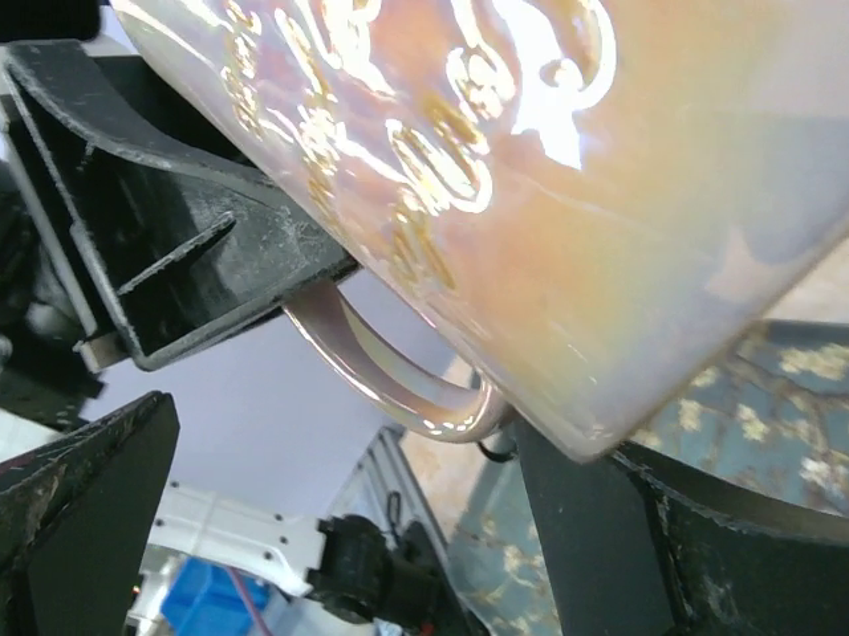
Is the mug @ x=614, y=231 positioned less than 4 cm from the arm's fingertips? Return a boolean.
false
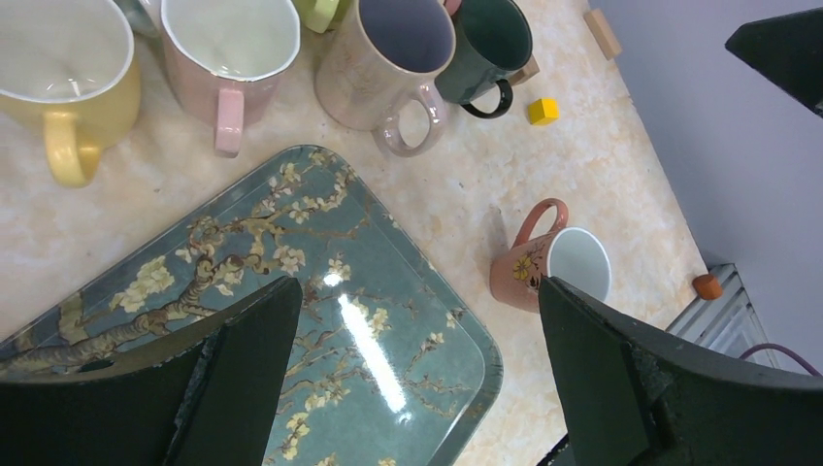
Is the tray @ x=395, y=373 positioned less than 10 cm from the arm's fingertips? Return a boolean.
false
